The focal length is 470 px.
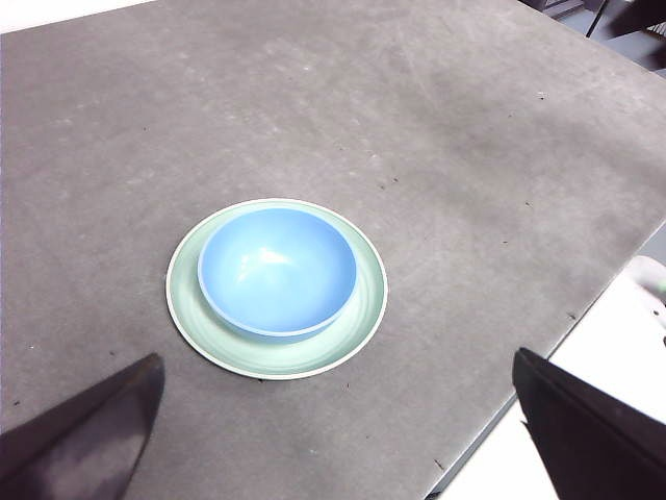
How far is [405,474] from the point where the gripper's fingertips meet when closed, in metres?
0.288

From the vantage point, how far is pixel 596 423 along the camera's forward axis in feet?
0.284

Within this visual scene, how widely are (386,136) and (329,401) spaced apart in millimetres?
373

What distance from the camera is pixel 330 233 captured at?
46.9cm

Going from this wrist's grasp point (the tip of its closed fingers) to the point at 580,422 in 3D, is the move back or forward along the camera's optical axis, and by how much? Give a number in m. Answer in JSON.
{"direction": "back", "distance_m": 0.031}

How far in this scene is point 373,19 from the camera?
0.842 metres

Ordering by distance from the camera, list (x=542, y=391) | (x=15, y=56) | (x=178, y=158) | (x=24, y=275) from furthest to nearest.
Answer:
(x=15, y=56)
(x=178, y=158)
(x=24, y=275)
(x=542, y=391)

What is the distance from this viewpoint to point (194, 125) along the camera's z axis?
0.590 metres

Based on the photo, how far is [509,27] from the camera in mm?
901

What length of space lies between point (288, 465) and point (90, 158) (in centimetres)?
39.6

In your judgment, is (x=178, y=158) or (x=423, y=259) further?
(x=178, y=158)

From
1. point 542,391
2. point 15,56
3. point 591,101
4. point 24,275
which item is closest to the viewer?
point 542,391

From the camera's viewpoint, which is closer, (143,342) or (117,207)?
(143,342)

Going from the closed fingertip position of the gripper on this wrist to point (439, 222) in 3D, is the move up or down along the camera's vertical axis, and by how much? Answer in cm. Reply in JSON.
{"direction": "up", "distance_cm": 6.2}

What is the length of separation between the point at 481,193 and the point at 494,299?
0.160 metres

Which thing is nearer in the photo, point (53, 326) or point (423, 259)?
point (53, 326)

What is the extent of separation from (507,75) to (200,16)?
0.507 meters

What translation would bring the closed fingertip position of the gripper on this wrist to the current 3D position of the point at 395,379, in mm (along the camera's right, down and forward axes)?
(47, 84, 293)

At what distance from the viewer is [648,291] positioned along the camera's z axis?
53.1 cm

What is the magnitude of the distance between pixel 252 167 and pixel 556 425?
501 millimetres

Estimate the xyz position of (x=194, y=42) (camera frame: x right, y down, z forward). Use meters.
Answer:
(-0.220, -0.312, 0.710)

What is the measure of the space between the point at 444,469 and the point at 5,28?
0.782 meters

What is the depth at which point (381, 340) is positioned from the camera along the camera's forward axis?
1.440 feet

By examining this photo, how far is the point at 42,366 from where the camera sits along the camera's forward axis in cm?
37.8

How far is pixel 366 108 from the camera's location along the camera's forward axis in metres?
0.667

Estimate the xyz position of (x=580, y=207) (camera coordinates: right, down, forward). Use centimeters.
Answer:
(30.2, -5.4, 60.0)

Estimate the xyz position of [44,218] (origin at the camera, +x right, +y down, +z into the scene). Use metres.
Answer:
(-0.293, -0.032, 0.469)
